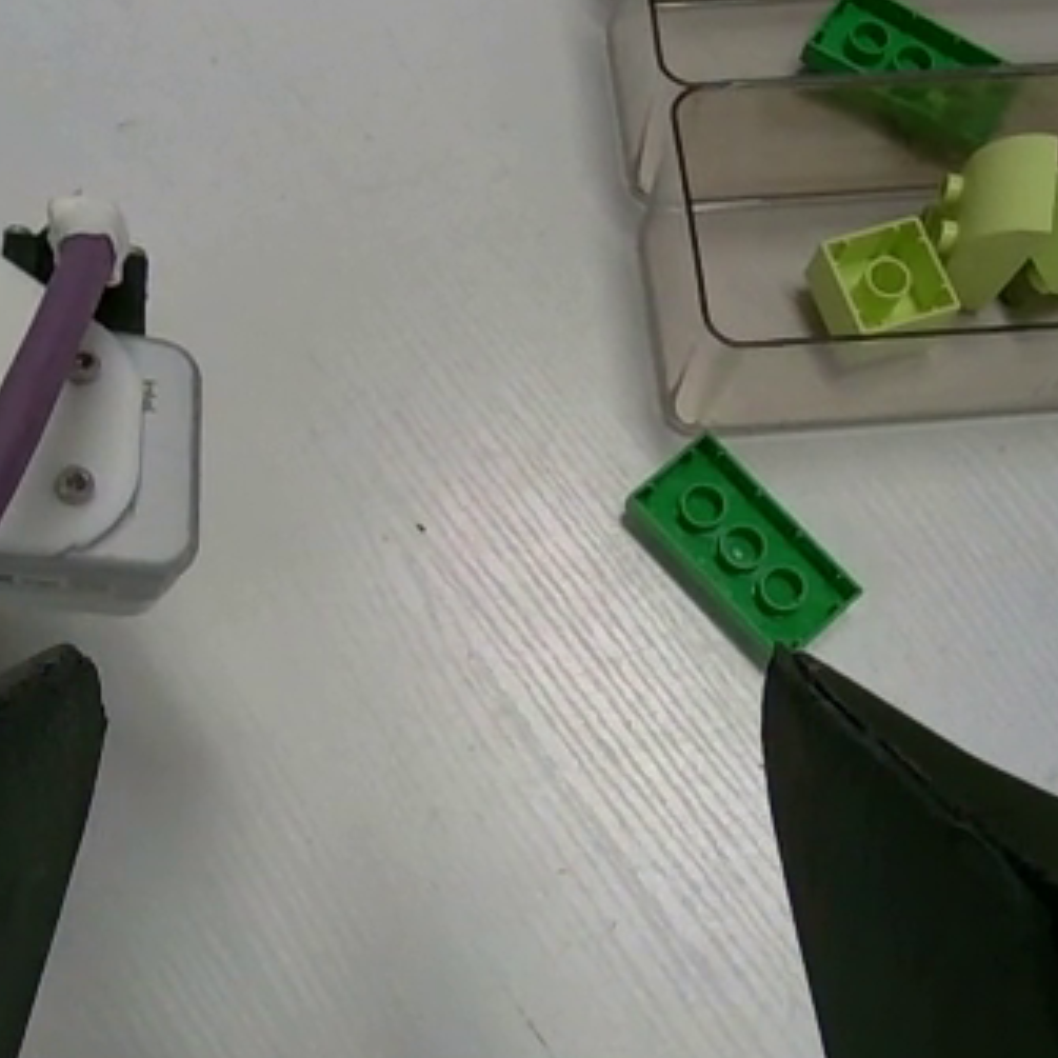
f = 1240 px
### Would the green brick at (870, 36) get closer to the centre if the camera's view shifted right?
Yes

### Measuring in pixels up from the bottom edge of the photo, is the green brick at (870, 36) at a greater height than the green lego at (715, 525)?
Yes

